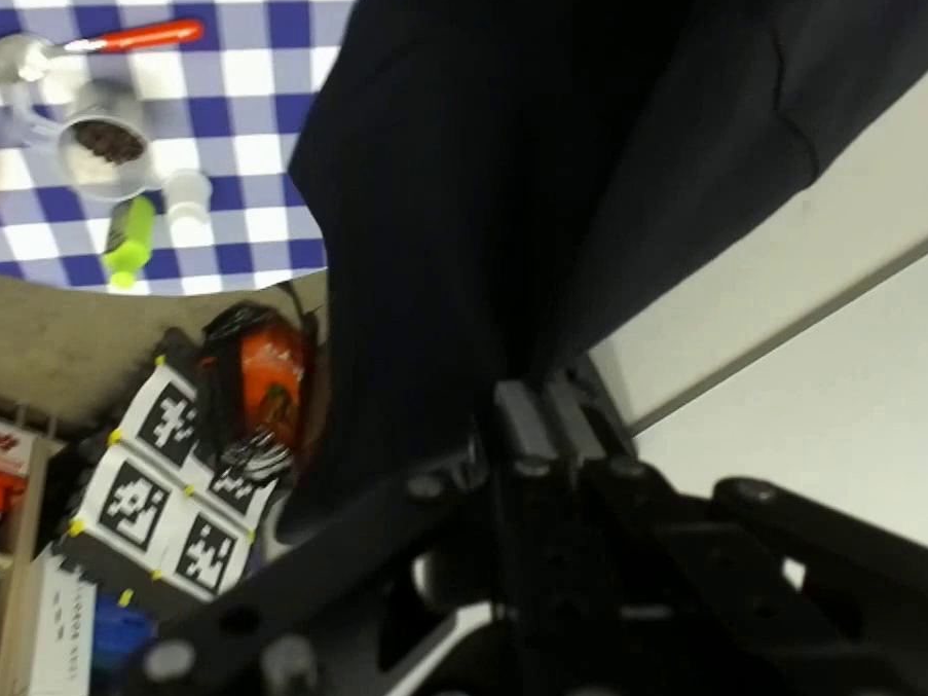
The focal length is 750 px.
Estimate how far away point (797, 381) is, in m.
1.358
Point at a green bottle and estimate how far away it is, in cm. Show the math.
Location: (124, 257)
Edge pixels: (119, 288), (140, 196)
Span in the image = sqrt((140 - 119)^2 + (288 - 196)^2) = 94 px
True span: about 9.8 cm
Depth = focal length * true span / span in the image = 750 * 9.8 / 94 = 78.2 cm
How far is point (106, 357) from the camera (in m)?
2.100
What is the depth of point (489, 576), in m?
0.124
